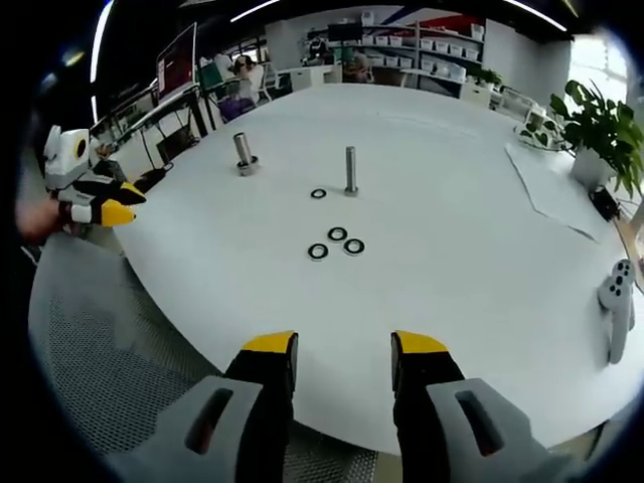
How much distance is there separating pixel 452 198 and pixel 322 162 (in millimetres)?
196

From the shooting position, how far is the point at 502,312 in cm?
13.9

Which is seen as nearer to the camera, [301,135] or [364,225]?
[364,225]

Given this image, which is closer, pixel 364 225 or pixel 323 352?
pixel 323 352

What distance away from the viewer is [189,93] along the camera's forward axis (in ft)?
1.377

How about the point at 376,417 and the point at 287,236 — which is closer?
the point at 376,417

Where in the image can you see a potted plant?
(594, 121)

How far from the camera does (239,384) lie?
0.057m

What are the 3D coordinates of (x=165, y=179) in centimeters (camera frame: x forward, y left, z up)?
(37.0, 40.3, 14.4)

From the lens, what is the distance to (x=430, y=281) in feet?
0.558

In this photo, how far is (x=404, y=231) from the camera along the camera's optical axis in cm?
20.9

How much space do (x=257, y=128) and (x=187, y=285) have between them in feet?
1.495

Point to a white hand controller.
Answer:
[616,307]

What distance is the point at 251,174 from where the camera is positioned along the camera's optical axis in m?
0.310

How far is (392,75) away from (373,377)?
5306 mm

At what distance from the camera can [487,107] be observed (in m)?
1.731

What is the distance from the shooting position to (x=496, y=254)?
180 millimetres

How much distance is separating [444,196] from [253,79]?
8.927ft

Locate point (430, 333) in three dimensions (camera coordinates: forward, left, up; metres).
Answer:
(0.141, -0.073, -0.072)
